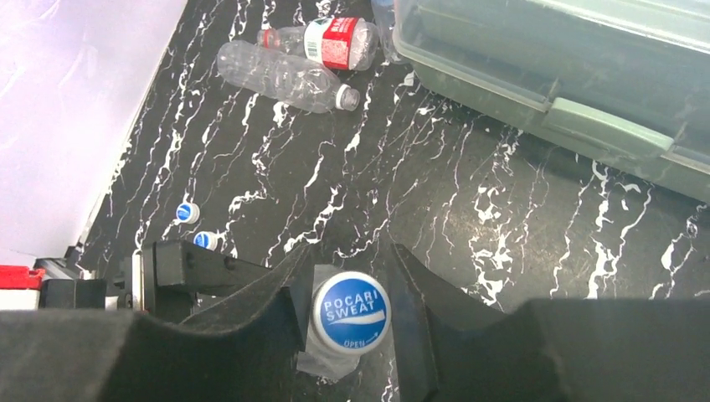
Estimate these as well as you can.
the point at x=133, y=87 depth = 24.7 inches
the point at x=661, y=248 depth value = 14.6 inches
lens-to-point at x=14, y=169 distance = 21.3 inches
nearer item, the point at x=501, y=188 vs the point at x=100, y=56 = the point at x=501, y=188
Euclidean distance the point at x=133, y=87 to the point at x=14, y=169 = 8.5 inches
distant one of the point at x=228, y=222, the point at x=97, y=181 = the point at x=97, y=181
